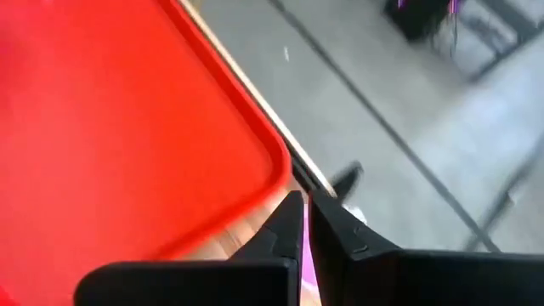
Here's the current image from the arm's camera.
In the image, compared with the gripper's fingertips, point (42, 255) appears lower.
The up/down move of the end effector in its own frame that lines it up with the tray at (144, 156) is 0.073 m down.
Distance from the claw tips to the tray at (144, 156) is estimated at 0.305 m.
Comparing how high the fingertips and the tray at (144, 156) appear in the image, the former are lower.
